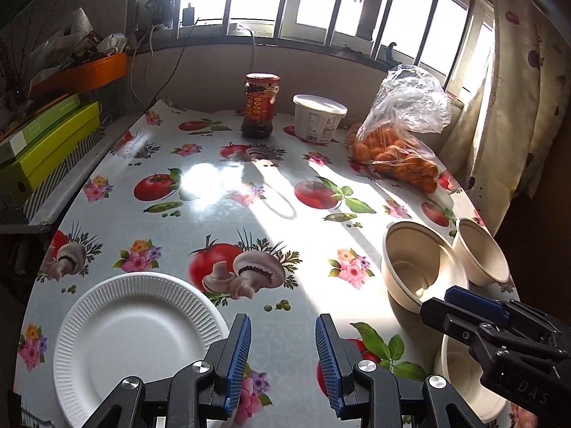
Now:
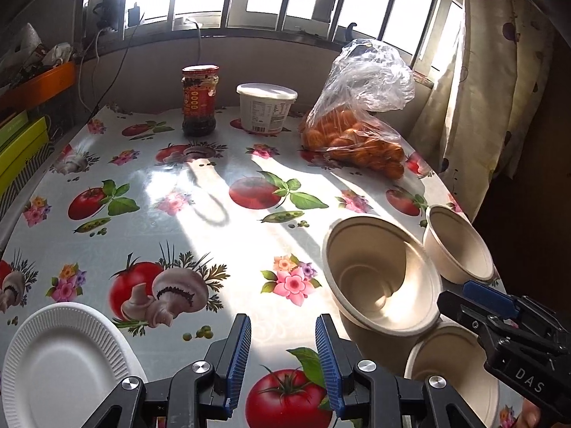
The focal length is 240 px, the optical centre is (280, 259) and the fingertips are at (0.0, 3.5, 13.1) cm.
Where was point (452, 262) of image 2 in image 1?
[477, 266]
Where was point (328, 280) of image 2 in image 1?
[389, 268]
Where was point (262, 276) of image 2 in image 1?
[328, 263]
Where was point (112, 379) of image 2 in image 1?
[199, 342]
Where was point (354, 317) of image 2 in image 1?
[408, 301]
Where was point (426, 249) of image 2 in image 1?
[456, 254]
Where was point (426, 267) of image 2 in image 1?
[456, 268]
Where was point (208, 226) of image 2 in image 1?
[279, 218]
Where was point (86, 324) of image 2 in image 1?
[171, 292]
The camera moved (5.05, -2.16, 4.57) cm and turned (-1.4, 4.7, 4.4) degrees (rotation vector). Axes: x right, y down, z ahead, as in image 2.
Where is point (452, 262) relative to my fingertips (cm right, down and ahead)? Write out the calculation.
In image 1: (477, 266)
Lens distortion: too large to triangulate
Depth ≈ 22.3 cm
Right of the camera ≈ 19.6 cm
Down from the camera ≈ 0.3 cm
Offset = (right, down, depth) - fingertips = (19.6, 0.3, 22.3) - (0.0, 3.5, 13.1) = (19.6, -3.2, 9.2) cm
Between the fingers? no
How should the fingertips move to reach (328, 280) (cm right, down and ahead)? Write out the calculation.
In image 1: (389, 268)
Lens distortion: too large to triangulate
Depth ≈ 17.7 cm
Right of the camera = (x - centre x) × depth / focal length = (328 - 280) × 17.7 / 240 = 3.5 cm
Down from the camera = (y - centre y) × depth / focal length = (280 - 259) × 17.7 / 240 = 1.5 cm
Offset = (right, down, depth) - fingertips = (3.5, 1.5, 17.7) - (0.0, 3.5, 13.1) = (3.5, -2.0, 4.6) cm
Between the fingers? no
